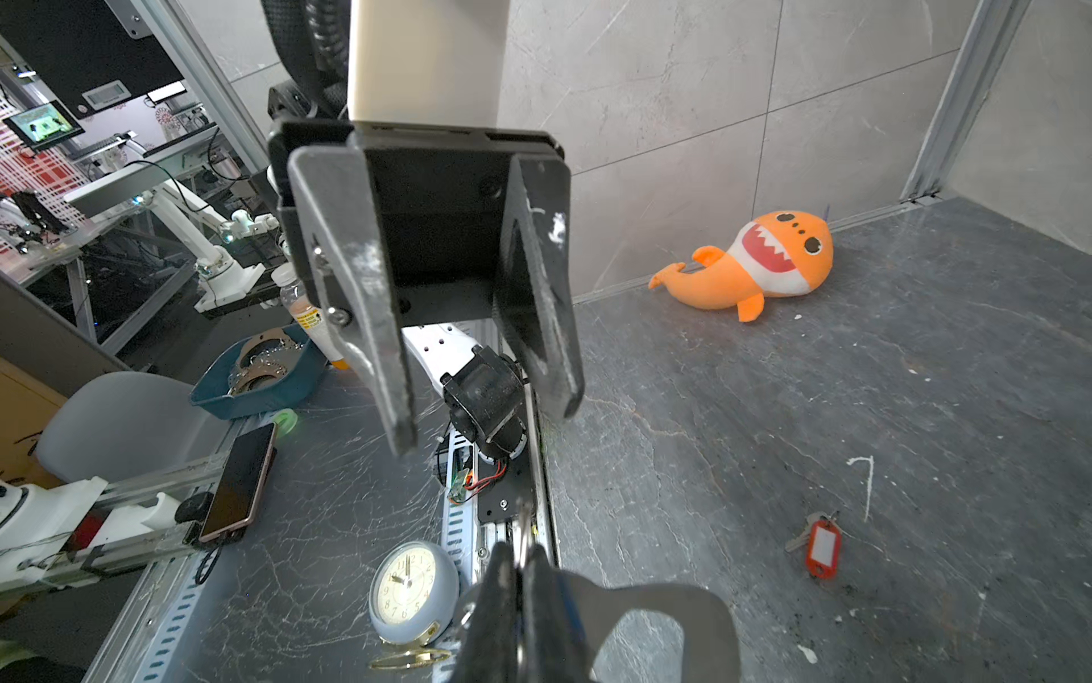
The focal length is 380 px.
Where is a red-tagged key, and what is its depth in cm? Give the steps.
Pixel: (824, 546)
Endpoints: (819, 577), (828, 520)
Apparent span = sqrt((828 - 819)^2 + (577 - 520)^2) = 58 px
True span ≈ 4.9 cm
Depth = focal length * true span / apparent span = 380 * 4.9 / 58 = 32.1 cm
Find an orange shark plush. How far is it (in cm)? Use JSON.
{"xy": [779, 257], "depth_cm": 50.7}
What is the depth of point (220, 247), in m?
1.07
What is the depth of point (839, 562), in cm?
34.0
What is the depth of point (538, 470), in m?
0.48
